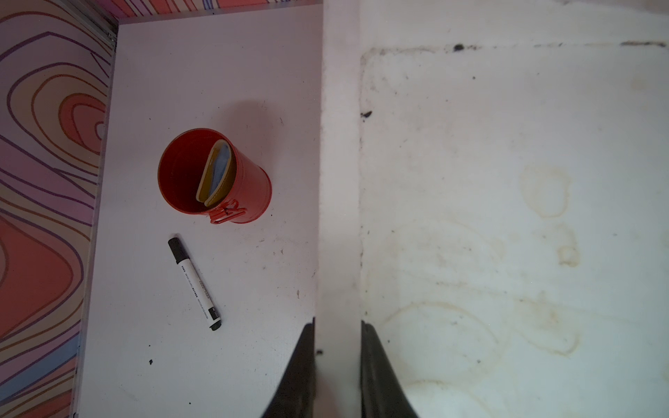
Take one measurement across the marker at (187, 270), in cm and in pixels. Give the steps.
Real size ≈ 14.8 cm
Edge pixels: (171, 238), (218, 328)
Size in the image = √((218 − 171)² + (328 − 238)²) = 102 px
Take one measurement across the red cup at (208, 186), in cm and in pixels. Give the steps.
Real size ≈ 8.8 cm
Edge pixels: (185, 213), (239, 151)
Size in the image = √((239 − 185)² + (213 − 151)²) = 82 px
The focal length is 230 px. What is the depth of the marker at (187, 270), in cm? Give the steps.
Distance = focal length × real size ÷ size in the image = 230 × 14.8 ÷ 102 = 33.4 cm
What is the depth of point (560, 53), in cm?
12.8
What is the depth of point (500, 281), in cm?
11.7
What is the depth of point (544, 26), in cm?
12.5
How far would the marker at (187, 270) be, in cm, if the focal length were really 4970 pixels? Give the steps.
Distance = focal length × real size ÷ size in the image = 4970 × 14.8 ÷ 102 = 721.1 cm
